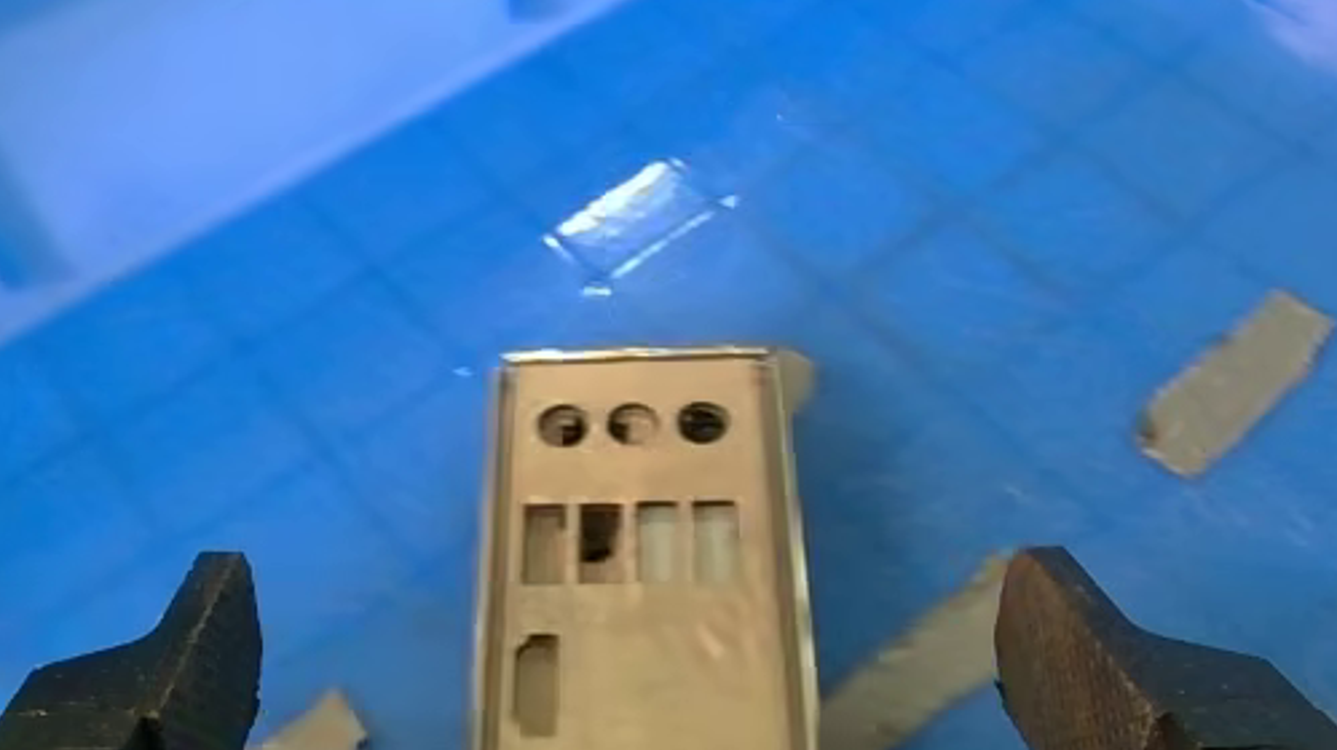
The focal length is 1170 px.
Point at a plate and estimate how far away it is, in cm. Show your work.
Pixel: (641, 737)
Edge pixels: (476, 714), (816, 700)
Apparent span = √((816 − 476)² + (714 − 700)²) = 340 px
True span ≈ 4.5 cm
Distance from the camera = focal length × true span ÷ apparent span = 1170 × 4.5 ÷ 340 = 15.5 cm
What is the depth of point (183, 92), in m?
0.21
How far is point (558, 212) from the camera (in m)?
0.23
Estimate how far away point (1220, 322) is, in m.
0.20
